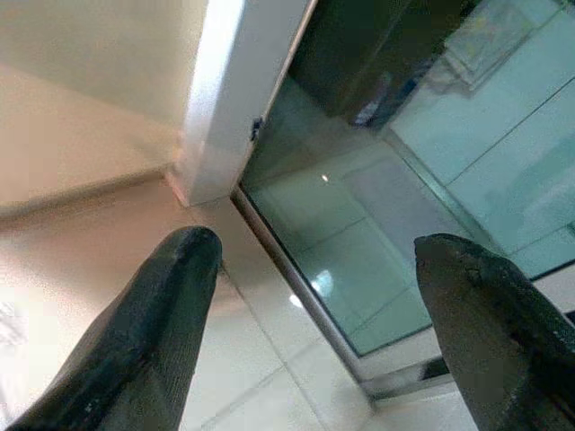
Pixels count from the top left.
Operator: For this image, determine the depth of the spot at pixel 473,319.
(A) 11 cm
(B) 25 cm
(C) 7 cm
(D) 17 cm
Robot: C
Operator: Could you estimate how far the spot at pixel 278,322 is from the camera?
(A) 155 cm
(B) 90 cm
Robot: B
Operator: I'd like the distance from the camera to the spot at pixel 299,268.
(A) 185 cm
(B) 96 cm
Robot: B
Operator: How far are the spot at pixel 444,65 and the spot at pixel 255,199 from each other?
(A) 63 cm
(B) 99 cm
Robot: A
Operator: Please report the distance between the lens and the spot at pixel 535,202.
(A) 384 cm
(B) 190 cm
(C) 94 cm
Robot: C
